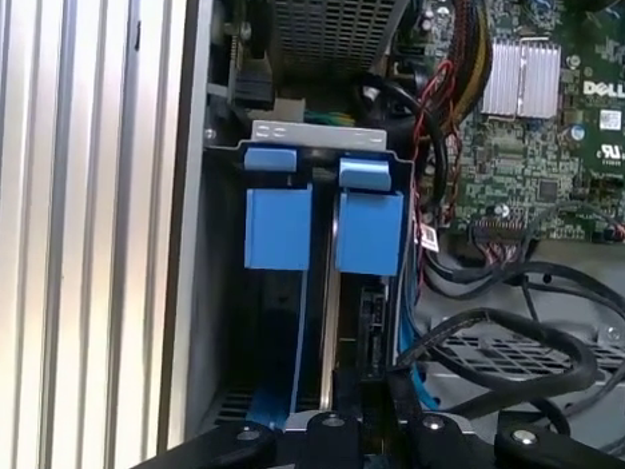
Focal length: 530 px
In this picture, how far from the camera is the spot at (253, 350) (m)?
~0.311 m
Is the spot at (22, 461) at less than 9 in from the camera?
no
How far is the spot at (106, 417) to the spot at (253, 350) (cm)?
~10.2 cm
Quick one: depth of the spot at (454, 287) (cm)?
~32.4 cm
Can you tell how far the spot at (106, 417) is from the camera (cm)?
~32.5 cm
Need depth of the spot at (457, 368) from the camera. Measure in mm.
~220 mm
